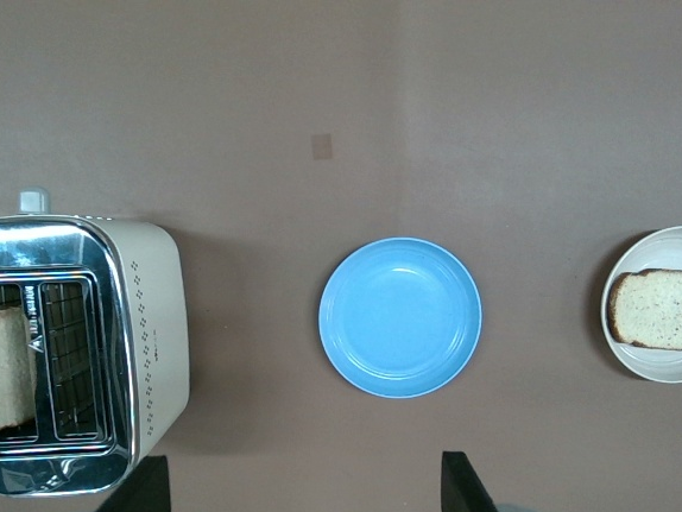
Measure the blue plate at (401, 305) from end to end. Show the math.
True size ≈ 19.8 cm
Endpoints: (343, 375), (458, 260)
Size in pixels = √((458 - 343)² + (375 - 260)²) = 163 px
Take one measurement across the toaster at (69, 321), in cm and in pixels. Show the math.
True size ≈ 24.6 cm
Endpoints: (63, 216), (81, 492)
Size in pixels = √((81 - 63)² + (492 - 216)²) = 277 px
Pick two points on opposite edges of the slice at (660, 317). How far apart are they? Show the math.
True size ≈ 9.9 cm
Endpoints: (660, 270), (660, 348)
Size in pixels = 348 - 270 = 78 px
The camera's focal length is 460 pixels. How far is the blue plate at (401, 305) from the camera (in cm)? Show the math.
Distance from the camera = focal length × true size / size in pixels = 460 × 19.8 / 163 = 55.9 cm
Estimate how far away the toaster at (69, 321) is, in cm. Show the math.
Distance from the camera = focal length × true size / size in pixels = 460 × 24.6 / 277 = 40.9 cm
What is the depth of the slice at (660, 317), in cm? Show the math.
Distance from the camera = focal length × true size / size in pixels = 460 × 9.9 / 78 = 58.4 cm
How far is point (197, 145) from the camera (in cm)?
54.8
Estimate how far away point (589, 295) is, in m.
0.586
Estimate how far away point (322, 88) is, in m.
0.545
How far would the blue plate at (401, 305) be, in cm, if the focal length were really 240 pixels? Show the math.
Distance from the camera = focal length × true size / size in pixels = 240 × 19.8 / 163 = 29.2 cm
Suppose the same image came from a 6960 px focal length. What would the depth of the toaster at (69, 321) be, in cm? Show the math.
Distance from the camera = focal length × true size / size in pixels = 6960 × 24.6 / 277 = 618.1 cm
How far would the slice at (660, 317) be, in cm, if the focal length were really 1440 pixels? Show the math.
Distance from the camera = focal length × true size / size in pixels = 1440 × 9.9 / 78 = 182.8 cm
